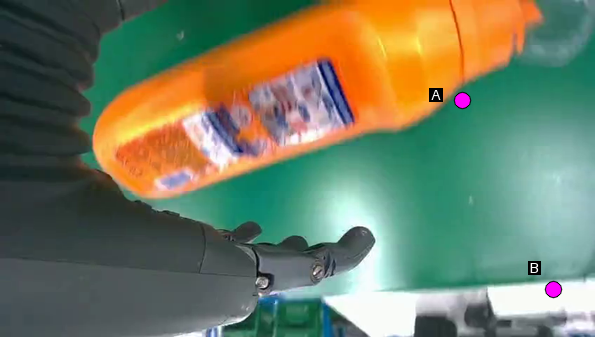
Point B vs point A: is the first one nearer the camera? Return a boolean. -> false
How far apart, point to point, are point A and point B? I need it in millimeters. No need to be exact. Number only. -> 533
